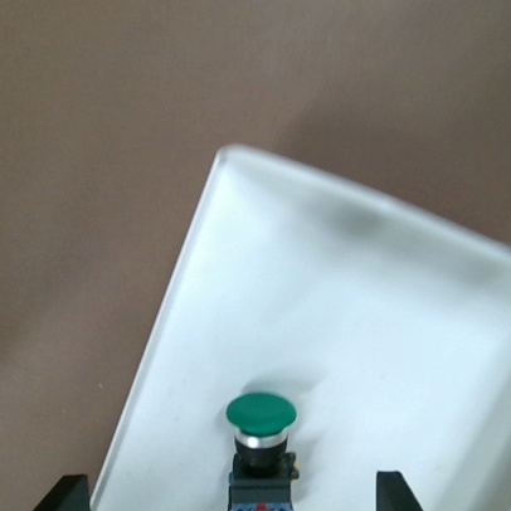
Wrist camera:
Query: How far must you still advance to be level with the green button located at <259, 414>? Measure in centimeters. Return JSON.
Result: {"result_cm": 9.7}
